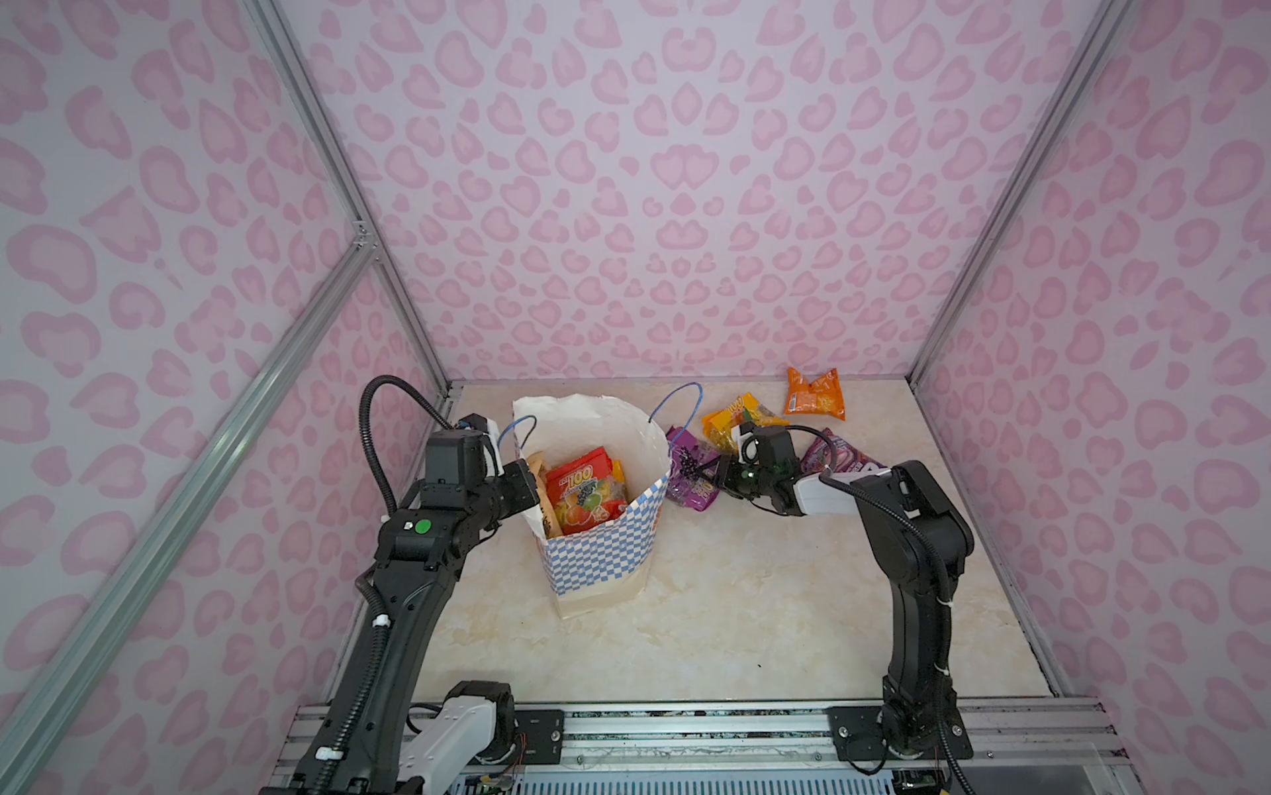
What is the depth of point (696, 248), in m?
1.001
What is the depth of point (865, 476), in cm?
61.1
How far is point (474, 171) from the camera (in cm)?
88.2
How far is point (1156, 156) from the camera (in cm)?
68.1
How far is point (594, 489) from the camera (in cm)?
85.5
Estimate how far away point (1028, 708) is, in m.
0.783
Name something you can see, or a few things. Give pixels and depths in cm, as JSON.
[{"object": "right aluminium corner post", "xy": [1112, 14], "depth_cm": 70.0}, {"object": "diagonal aluminium frame bar", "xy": [155, 534], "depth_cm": 53.5}, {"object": "aluminium corner frame post", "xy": [310, 97], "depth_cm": 75.7}, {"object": "aluminium base rail", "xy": [612, 740], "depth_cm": 75.6}]
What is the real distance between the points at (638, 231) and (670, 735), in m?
0.881
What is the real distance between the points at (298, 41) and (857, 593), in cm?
125.4
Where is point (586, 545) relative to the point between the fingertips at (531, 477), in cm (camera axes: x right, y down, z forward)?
9.0, 9.4, -4.0
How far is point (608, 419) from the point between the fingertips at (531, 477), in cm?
18.1
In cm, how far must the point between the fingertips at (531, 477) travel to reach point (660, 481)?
20.0
